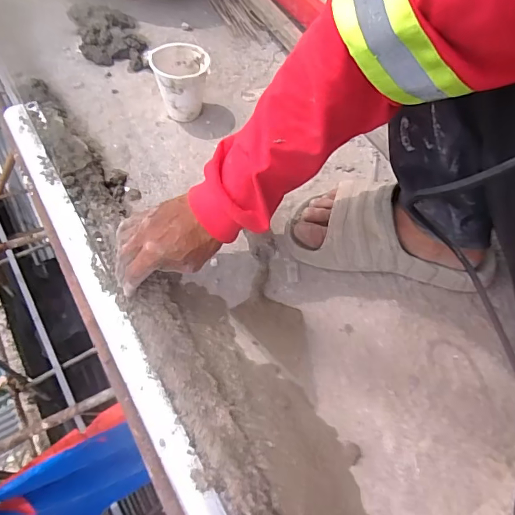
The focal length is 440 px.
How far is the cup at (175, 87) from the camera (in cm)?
61.8
